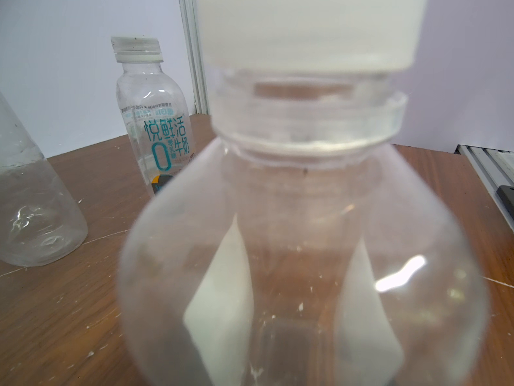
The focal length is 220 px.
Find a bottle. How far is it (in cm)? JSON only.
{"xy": [150, 97], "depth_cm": 21.2}
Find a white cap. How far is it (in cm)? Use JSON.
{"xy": [135, 50], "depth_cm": 19.4}
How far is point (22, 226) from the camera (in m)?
0.190
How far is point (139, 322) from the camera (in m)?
0.156
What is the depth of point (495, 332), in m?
0.164
